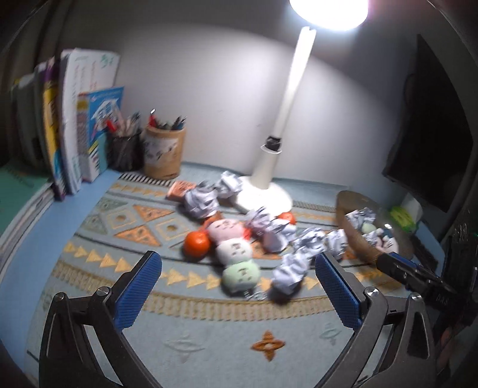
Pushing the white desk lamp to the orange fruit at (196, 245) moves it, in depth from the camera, closer
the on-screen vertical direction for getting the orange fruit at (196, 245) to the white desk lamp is up
